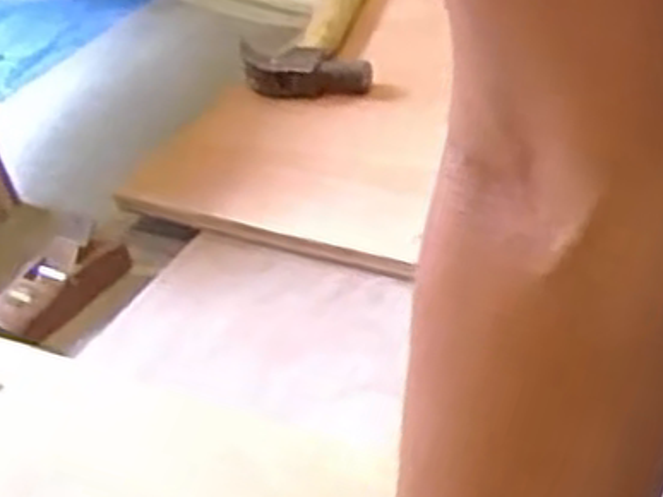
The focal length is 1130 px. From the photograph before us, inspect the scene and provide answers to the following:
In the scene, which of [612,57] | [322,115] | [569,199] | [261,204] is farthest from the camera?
[322,115]

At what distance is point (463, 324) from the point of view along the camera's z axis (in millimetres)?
301

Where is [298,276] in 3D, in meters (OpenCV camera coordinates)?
(-0.021, 0.020, 0.820)

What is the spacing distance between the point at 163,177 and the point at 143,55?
350 mm

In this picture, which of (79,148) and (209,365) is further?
(79,148)

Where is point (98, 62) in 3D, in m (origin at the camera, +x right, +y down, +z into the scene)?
(-0.233, -0.190, 1.191)

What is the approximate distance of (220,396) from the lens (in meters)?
0.72

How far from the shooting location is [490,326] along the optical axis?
294 mm

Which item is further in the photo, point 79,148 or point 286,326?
point 79,148

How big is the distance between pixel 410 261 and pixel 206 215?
0.15m

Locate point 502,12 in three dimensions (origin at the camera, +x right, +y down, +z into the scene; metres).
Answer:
(0.038, -0.052, 0.248)

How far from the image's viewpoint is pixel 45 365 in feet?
2.46

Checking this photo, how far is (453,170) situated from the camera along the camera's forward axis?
0.995 feet

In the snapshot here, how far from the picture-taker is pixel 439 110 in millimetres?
920

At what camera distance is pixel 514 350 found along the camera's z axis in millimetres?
290

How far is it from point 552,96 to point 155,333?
55.2 centimetres

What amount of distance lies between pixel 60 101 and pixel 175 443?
54.2cm

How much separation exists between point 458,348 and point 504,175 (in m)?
0.05

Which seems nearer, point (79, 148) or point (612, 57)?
point (612, 57)

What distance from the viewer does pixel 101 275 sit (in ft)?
2.87

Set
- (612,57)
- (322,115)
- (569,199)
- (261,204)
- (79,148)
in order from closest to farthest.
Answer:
1. (612,57)
2. (569,199)
3. (261,204)
4. (322,115)
5. (79,148)

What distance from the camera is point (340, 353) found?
743mm

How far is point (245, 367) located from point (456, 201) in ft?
1.50
